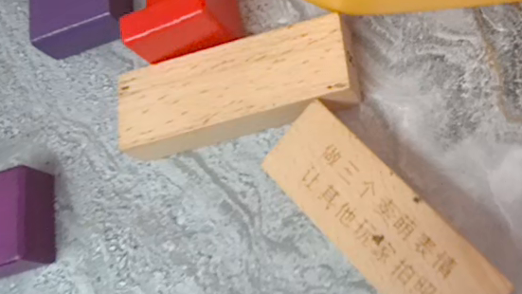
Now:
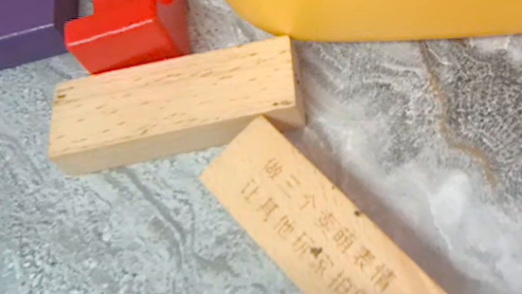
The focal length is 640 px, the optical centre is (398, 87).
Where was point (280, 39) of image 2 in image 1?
[330, 16]
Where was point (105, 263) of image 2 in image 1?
[182, 245]
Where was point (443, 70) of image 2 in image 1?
[499, 38]
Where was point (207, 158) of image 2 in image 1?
[268, 141]
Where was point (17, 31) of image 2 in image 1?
[77, 22]
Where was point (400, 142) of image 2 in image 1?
[456, 117]
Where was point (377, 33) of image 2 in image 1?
[429, 5]
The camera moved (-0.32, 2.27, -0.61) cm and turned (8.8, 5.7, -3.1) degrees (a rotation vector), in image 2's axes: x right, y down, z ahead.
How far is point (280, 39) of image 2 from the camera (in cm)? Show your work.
Same point in image 1: (330, 16)
Lens distortion: small
With the camera's turn undone = (330, 16) rotated by (-8.8, -5.7, 3.1) degrees = (267, 109)
Disparity in y = 109 - 39 = 70 px
Pixels from centre = 109 - 87 = 22 px
Depth = (focal length · move down - pixels from centre · move ahead) / disparity = (640 · 2.27 - 22 · (-0.61)) / 70 = (1452.8 - (-13.42)) / 70 = 1466.22 / 70 = 20.9 cm
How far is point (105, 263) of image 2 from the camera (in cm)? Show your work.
Same point in image 1: (182, 245)
Lens distortion: small, but non-square pixels can throw off triangulation
Depth ≈ 18.6 cm
